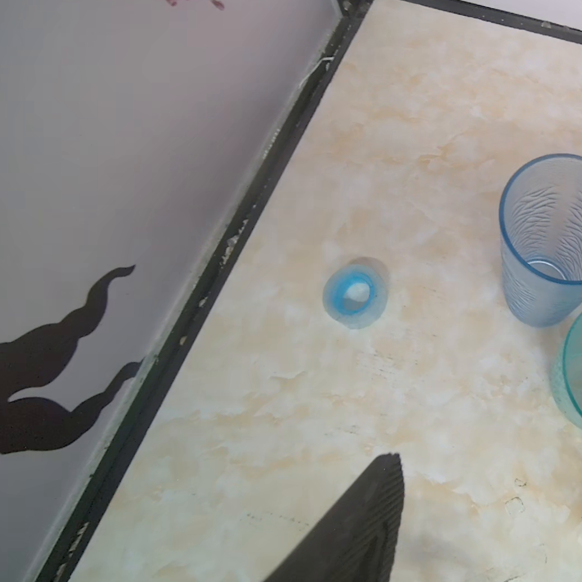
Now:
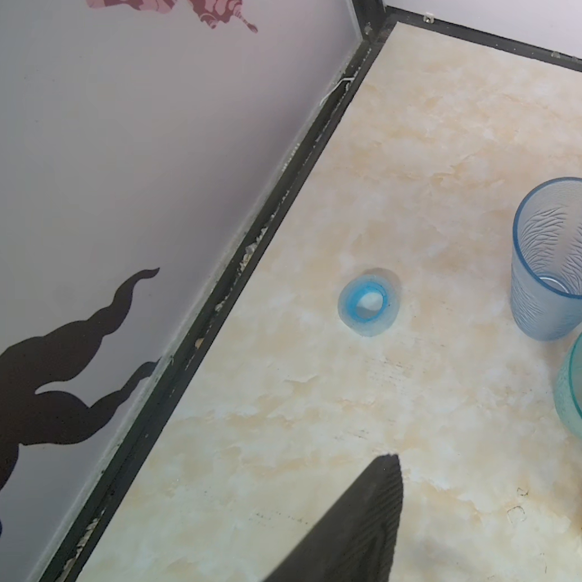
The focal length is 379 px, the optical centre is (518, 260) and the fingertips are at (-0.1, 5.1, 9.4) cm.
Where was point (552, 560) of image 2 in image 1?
[553, 550]
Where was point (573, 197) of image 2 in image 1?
[564, 175]
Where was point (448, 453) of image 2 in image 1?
[443, 445]
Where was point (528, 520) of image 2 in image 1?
[527, 511]
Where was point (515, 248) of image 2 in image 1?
[502, 231]
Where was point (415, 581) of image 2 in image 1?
[412, 576]
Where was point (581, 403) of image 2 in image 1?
[577, 394]
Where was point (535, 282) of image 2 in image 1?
[523, 267]
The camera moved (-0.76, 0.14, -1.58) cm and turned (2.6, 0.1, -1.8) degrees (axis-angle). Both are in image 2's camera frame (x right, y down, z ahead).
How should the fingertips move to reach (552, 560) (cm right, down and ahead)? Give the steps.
Match in image 1: (553, 550)
Lens distortion: small
Without the rotation = (553, 550) rotated by (-2.6, -0.1, 1.8) degrees = (544, 579)
Parallax in y = 579 − 560 = 19 px
Pixels from centre = 579 − 260 = 319 px
Depth = (focal length × move down − pixels from centre × move ahead) ÷ parallax = (379 × 0.14 − 319 × (-1.58)) ÷ 19 = (53.06 − (-504.02)) ÷ 19 = 557.08 ÷ 19 = 29.3 cm
Right of the camera ≈ 2.6 cm
Down from the camera ≈ 21.7 cm
From the fingertips = (right, down, depth) − fingertips = (2.6, 21.7, 29.3) − (-0.1, 5.1, 9.4) = (2.7, 16.6, 19.9) cm
Is that point where the fingertips would close? no
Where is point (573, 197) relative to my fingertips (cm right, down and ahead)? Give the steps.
Match in image 1: (564, 175)
Lens distortion: small
Without the rotation = (564, 175) rotated by (-2.6, -0.1, 1.8) degrees = (565, 194)
Parallax in x = 565 − 573 = -8 px, too small to triangulate
Estimated depth ≈ 27.1 cm
Right of the camera ≈ 3.9 cm
Down from the camera ≈ -4.2 cm
From the fingertips = (right, down, depth) − fingertips = (3.9, -4.2, 27.1) − (-0.1, 5.1, 9.4) = (4.0, -9.3, 17.7) cm
Is that point where the fingertips would close? no
